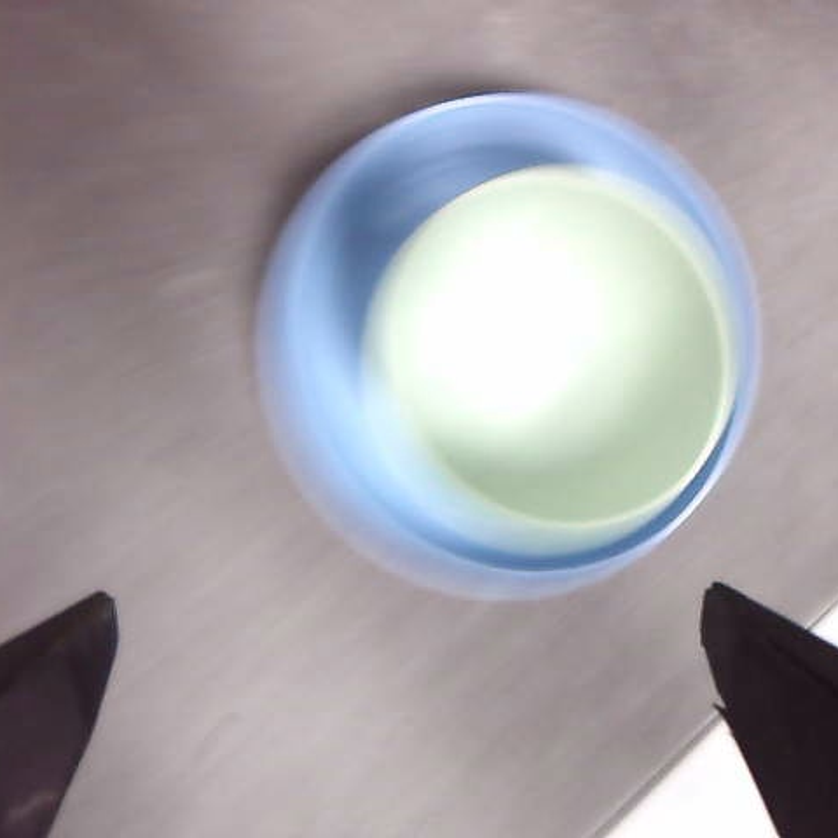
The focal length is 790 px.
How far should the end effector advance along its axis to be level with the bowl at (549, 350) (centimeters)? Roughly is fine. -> 23 centimeters
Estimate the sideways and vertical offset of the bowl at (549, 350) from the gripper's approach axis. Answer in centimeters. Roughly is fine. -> right: 6 centimeters, down: 2 centimeters
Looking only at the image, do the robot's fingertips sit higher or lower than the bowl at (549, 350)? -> lower
